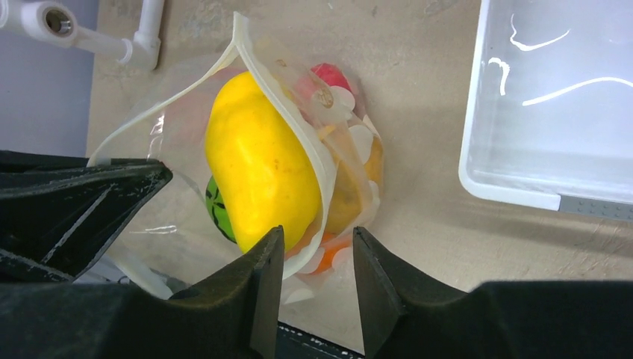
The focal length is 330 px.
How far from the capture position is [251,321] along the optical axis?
78 mm

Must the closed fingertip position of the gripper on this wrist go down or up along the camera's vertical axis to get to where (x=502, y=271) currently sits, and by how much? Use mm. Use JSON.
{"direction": "down", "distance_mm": 55}

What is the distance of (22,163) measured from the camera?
0.159 metres

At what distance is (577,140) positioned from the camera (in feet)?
0.891

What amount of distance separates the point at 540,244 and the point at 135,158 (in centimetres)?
32.9

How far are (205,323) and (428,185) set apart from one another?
30.2 cm

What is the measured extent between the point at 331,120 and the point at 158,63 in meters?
0.400

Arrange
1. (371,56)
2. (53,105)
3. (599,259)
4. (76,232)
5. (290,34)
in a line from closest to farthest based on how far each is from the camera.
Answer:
(76,232)
(599,259)
(371,56)
(290,34)
(53,105)

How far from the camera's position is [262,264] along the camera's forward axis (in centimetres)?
10.0

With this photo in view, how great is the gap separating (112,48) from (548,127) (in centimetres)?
49.8

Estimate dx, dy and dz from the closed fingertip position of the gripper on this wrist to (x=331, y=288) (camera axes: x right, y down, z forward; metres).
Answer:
(0.012, 0.093, 0.222)

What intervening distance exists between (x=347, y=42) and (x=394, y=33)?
0.169 feet

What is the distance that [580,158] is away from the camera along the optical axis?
0.271m

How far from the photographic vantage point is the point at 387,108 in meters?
0.339

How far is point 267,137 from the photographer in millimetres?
172

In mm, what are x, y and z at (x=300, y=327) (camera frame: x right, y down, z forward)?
(-26, 172, 387)

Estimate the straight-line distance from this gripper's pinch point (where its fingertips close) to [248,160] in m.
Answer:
0.057

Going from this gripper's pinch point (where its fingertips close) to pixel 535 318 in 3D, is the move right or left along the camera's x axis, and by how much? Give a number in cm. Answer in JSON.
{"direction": "right", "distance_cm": 2.3}

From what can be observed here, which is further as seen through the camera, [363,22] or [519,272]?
[363,22]

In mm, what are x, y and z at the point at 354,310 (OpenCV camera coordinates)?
(36, 140, 359)

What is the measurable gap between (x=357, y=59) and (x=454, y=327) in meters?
0.343

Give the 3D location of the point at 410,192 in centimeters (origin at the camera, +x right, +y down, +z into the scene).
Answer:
(8.9, 0.9, 33.1)

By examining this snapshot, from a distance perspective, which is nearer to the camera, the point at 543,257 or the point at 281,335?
the point at 543,257

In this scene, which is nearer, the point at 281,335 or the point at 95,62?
the point at 281,335

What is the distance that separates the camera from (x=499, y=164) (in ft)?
0.974

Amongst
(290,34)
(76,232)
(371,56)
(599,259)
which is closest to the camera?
(76,232)

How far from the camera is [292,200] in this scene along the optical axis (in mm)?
170
